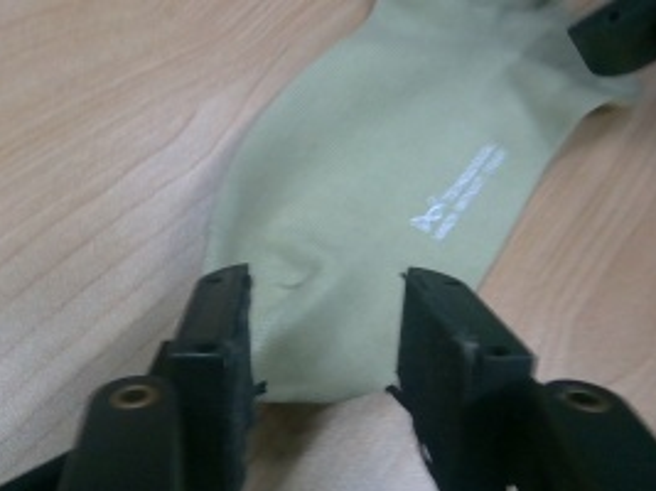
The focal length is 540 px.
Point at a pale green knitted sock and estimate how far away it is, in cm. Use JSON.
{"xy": [394, 153], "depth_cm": 16.3}
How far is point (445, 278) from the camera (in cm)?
9.5
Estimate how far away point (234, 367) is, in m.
0.08
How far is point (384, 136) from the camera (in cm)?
16.5
